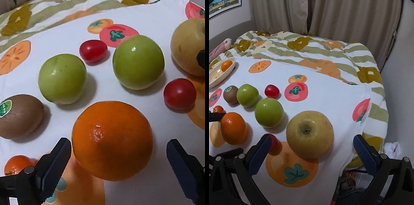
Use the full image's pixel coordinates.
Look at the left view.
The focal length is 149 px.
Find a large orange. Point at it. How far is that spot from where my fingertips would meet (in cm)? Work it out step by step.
Where the fingertips would meet: pixel (119, 140), depth ≈ 13.1 cm
Large orange: pixel (112, 140), depth ≈ 8.7 cm
Ahead = object depth − fingertip depth = 8.7 − 13.1 = -4.4 cm
Right of the fingertips ≈ -0.4 cm
Down from the fingertips ≈ -1.1 cm
Total distance = √(ahead² + right² + down²) = √((-4.4)² + (-0.4)² + (-1.1)²) = 4.6 cm
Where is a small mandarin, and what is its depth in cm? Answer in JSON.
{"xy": [16, 166], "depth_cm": 9.9}
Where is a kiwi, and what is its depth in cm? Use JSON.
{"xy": [18, 116], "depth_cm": 11.8}
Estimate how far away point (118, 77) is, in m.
0.14
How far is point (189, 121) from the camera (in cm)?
14.0
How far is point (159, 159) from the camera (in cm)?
12.5
